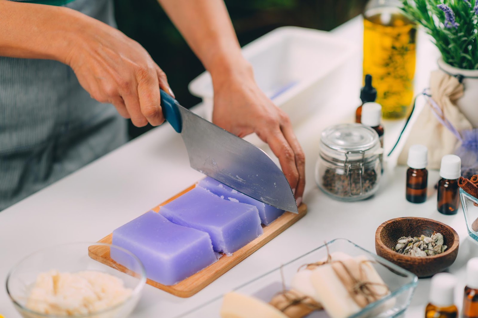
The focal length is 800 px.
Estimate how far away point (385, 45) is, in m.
1.083
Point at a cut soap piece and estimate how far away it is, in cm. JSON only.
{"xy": [163, 248], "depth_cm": 82.0}
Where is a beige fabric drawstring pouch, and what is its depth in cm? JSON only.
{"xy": [438, 120], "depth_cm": 97.9}
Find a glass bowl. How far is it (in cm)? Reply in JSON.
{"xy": [73, 264], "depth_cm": 81.9}
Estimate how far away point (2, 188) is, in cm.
108.2
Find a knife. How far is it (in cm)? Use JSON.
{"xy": [229, 157], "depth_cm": 91.5}
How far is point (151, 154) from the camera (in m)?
1.093
